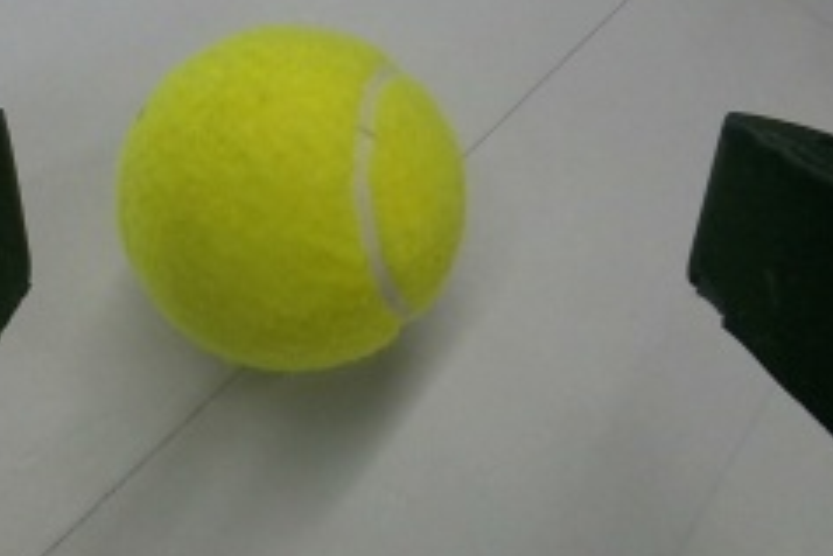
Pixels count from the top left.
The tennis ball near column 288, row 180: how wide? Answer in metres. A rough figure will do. 0.06 m
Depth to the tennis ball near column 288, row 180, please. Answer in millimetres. 118 mm
